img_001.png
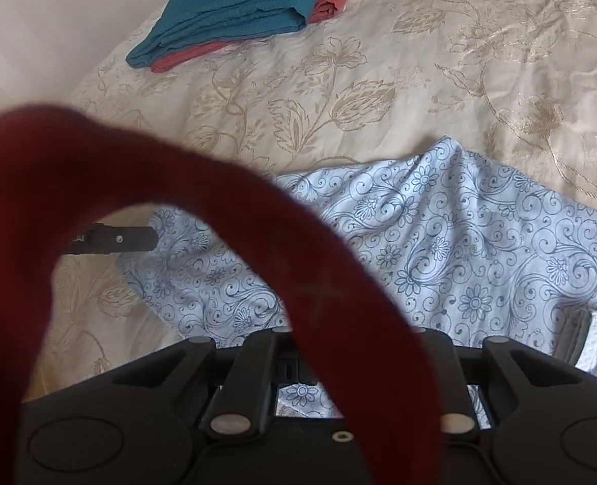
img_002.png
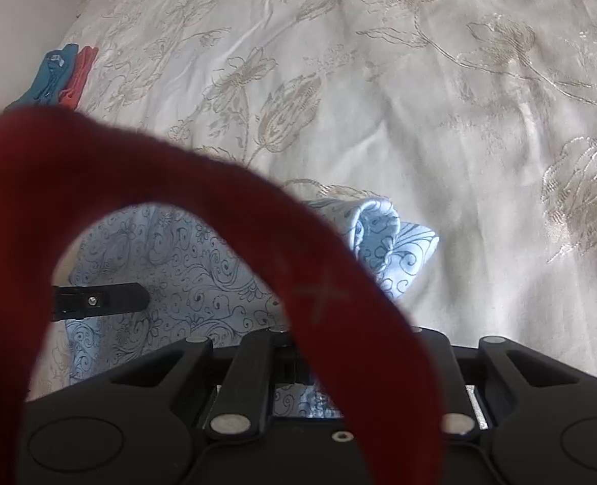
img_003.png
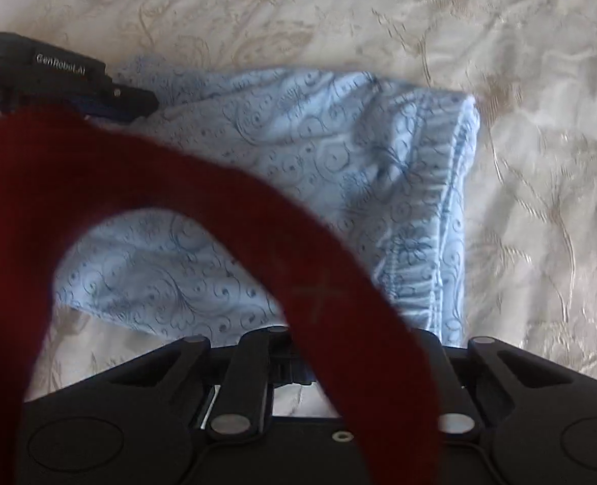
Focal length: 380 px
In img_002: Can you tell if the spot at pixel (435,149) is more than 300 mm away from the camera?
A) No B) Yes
A
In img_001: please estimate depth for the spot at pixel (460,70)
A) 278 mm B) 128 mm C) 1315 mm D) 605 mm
A
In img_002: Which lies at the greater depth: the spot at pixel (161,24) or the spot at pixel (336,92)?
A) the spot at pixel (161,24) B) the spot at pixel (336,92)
A
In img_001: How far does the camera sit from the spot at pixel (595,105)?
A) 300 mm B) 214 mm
B
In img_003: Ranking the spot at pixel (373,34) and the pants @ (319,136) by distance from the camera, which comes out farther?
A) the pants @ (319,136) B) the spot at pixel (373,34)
B
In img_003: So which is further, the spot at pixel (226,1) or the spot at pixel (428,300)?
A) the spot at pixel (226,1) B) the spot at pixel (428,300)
A
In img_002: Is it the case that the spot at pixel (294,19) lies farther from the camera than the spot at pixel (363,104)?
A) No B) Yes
B
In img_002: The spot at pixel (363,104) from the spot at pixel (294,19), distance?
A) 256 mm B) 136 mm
B
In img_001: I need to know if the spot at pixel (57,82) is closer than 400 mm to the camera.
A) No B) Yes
A
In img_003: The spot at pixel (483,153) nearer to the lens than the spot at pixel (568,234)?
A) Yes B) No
B
